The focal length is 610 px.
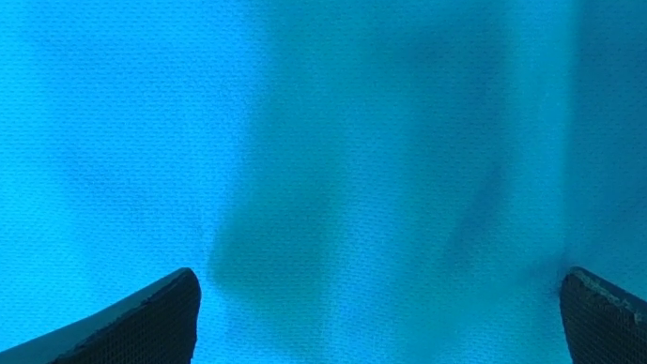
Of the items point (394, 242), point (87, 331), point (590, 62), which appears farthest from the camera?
point (394, 242)

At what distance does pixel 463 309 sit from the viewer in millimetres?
154

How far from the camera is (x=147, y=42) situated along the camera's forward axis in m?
0.152

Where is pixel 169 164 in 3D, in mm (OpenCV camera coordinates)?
(-39, -4, 160)

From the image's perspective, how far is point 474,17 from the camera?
0.134m

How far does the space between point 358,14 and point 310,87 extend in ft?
0.067

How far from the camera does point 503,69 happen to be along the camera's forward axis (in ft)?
0.446

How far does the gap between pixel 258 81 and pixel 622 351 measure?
0.100 m

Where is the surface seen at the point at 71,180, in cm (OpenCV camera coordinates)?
(-6.6, 0.0, 16.8)

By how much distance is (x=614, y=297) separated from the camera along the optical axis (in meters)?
0.112

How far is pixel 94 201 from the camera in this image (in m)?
0.168

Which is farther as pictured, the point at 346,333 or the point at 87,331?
the point at 346,333

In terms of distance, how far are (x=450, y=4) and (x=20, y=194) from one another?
124mm

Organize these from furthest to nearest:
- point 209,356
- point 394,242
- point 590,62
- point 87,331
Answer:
point 209,356
point 394,242
point 590,62
point 87,331

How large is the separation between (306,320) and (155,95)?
7.0 cm

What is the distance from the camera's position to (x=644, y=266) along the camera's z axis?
141 millimetres

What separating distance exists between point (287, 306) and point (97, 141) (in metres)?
0.065

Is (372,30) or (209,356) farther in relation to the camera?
(209,356)

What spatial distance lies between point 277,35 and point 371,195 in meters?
0.044

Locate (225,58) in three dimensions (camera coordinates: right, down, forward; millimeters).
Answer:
(-23, -29, 149)

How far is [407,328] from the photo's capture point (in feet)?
0.524

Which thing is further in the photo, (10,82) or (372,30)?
(10,82)

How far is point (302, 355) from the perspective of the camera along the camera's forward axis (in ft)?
0.554
